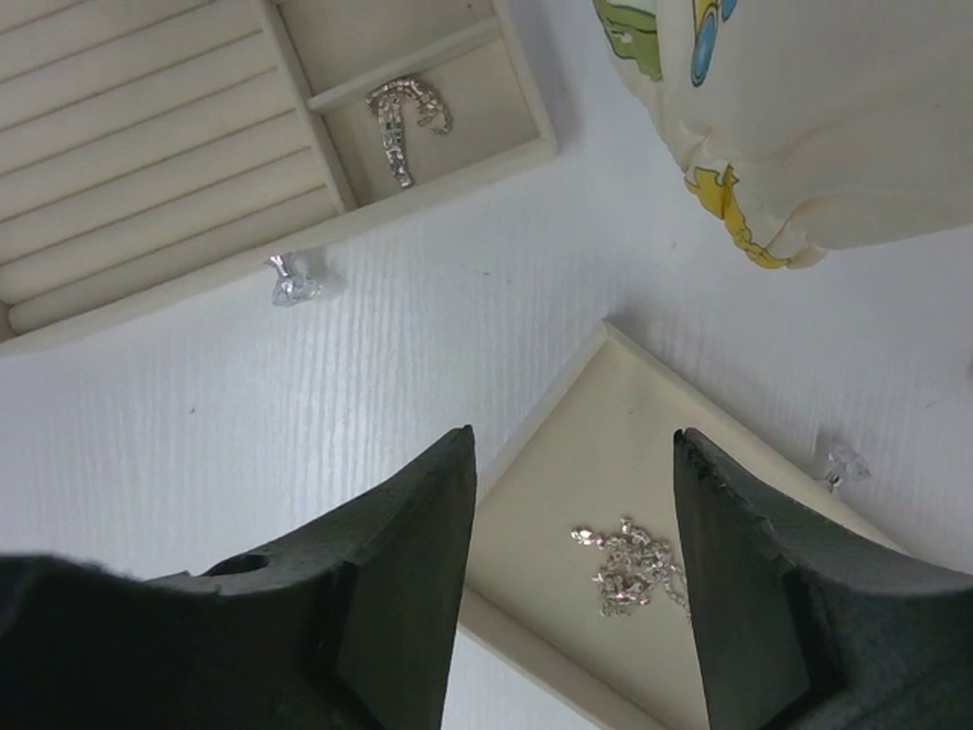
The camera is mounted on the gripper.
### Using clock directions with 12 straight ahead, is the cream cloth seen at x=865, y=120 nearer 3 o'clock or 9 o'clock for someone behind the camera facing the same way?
3 o'clock

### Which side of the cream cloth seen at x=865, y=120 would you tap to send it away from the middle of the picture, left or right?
Left

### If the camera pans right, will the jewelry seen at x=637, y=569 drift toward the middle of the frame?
Yes

